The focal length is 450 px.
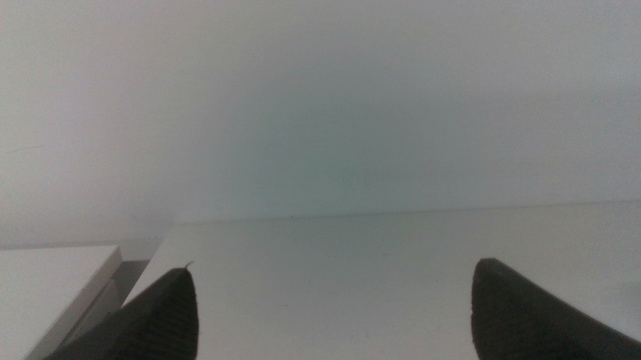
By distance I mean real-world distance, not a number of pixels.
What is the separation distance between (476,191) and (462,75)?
17.3cm

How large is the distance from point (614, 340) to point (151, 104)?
612 mm

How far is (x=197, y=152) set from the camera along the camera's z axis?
633 millimetres

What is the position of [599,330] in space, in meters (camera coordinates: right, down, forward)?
(0.049, 0.026, 0.081)

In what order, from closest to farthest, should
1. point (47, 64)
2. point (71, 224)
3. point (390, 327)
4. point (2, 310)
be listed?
1. point (390, 327)
2. point (2, 310)
3. point (47, 64)
4. point (71, 224)

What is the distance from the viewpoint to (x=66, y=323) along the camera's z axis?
0.47 m

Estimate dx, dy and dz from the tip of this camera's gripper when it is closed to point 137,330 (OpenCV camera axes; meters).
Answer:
(-0.039, 0.000, -0.032)

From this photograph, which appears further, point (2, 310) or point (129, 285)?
point (129, 285)

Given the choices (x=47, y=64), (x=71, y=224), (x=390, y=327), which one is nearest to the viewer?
(x=390, y=327)

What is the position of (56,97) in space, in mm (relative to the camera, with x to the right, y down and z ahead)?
(-352, -111, 597)

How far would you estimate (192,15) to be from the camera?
56.6 centimetres

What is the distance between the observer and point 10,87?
591mm

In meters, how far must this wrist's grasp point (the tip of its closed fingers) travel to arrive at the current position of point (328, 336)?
0.33

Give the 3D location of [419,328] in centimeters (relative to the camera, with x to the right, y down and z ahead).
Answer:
(8.8, 13.7, 42.6)

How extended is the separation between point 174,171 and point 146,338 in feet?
1.91

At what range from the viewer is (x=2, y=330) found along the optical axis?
44.6 cm

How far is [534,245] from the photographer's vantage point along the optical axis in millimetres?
561

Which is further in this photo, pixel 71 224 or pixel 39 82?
pixel 71 224

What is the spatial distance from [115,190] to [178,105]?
161mm

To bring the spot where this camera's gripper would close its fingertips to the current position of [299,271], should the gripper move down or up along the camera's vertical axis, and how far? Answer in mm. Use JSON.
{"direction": "down", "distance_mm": 77}

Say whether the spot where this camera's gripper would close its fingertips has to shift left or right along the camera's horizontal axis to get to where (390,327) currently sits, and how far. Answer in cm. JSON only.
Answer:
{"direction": "right", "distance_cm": 5.8}

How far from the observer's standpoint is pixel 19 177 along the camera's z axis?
0.64 metres

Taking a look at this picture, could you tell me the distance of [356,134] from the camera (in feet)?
2.06

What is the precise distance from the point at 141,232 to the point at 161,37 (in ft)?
0.94

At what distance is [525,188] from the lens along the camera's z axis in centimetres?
66.6

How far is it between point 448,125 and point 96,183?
501mm
